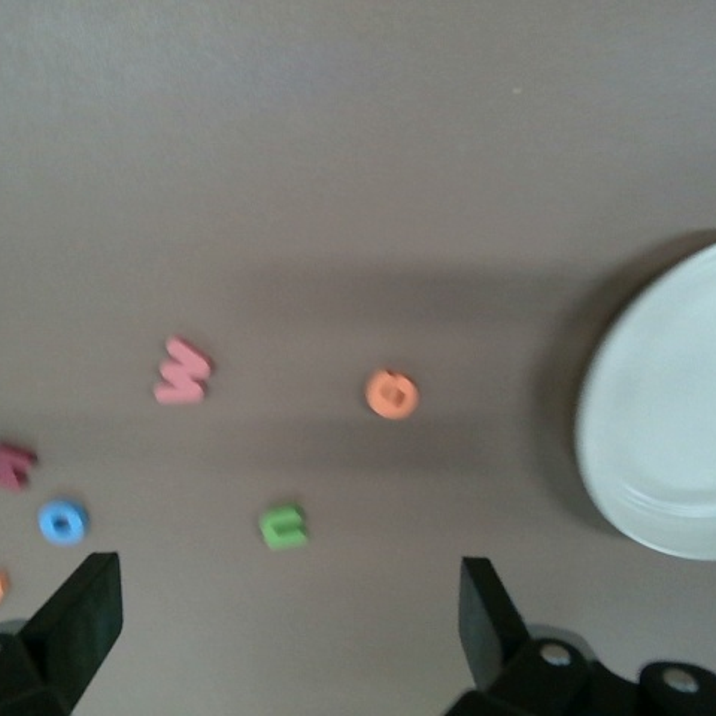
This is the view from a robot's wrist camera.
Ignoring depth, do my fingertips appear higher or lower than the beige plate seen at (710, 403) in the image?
The fingertips are lower in the image.
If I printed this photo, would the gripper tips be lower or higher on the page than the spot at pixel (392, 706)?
The gripper tips are higher in the photo.
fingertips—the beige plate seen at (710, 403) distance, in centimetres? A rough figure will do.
My estimate: 29 cm.
